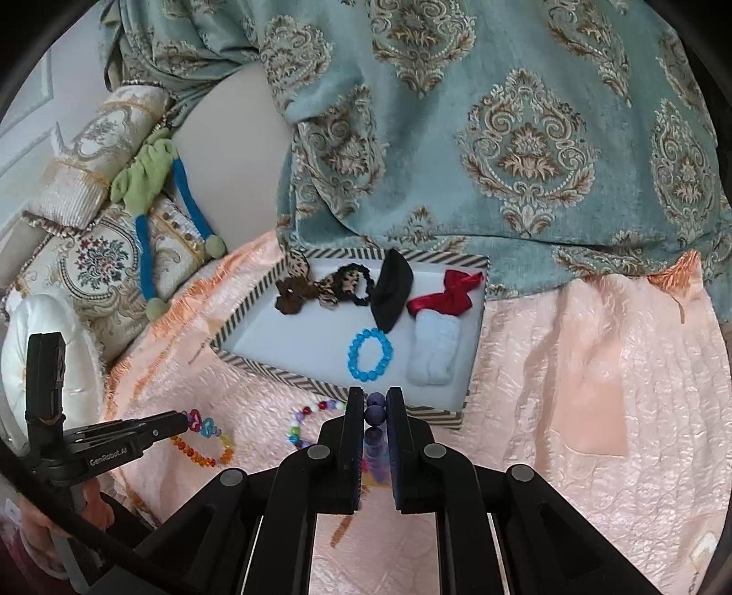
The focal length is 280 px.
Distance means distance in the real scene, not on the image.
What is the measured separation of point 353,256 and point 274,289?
141 mm

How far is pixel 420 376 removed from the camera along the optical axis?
25.7cm

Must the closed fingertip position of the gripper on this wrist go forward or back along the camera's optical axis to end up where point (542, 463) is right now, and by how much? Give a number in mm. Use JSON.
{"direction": "forward", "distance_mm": 43}

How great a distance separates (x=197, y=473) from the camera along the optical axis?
0.798 feet

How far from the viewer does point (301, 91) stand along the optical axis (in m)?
0.363

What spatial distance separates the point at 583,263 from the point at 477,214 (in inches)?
6.75

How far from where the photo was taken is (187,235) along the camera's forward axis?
688 millimetres

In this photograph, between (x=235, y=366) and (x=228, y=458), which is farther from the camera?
(x=235, y=366)

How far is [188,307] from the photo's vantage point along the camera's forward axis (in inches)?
20.31

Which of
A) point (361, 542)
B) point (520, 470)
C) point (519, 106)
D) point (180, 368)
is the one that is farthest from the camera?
point (180, 368)

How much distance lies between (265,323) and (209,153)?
1.876 feet

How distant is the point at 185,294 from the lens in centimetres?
52.4

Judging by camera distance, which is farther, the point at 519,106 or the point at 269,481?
the point at 519,106

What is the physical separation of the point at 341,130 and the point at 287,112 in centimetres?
10.6

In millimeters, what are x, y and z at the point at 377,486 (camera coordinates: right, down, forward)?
(8, 135, 209)

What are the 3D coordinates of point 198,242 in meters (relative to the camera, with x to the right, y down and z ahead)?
(-0.522, -0.253, 0.725)

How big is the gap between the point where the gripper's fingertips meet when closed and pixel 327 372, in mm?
191

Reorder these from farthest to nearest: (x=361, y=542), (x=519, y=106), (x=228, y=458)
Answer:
(x=519, y=106) → (x=228, y=458) → (x=361, y=542)

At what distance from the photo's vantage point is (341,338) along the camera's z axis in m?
0.347

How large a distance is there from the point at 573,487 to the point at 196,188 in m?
1.024

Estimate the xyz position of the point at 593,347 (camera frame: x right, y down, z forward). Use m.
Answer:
(0.248, 0.025, 0.239)

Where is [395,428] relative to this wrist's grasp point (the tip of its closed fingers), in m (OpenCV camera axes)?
(0.008, -0.002, -0.040)

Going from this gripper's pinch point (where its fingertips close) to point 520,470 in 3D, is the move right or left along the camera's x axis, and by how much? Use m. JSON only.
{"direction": "right", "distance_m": 0.040}

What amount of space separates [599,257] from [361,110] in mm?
452

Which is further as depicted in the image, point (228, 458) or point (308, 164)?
point (308, 164)

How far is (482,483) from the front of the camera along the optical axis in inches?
2.54

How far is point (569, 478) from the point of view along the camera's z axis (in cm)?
16.2
